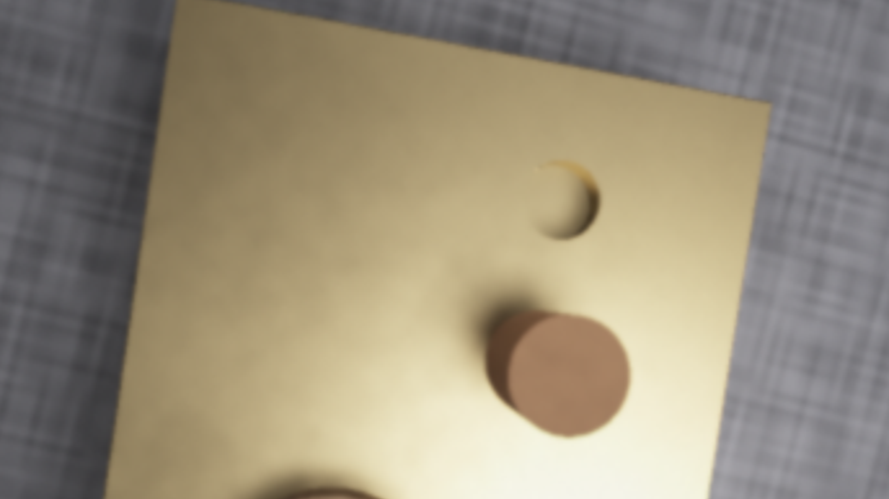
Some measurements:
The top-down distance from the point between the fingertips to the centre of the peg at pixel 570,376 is 1.3 inches.
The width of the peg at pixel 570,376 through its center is 0.8 inches.
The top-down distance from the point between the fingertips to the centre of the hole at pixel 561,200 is 2.4 inches.
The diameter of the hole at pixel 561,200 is 0.6 inches.
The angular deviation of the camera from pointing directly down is 8 degrees.
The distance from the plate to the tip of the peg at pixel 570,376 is 0.9 inches.
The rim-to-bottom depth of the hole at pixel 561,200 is 0.3 inches.
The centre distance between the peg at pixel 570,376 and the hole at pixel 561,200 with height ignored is 1.3 inches.
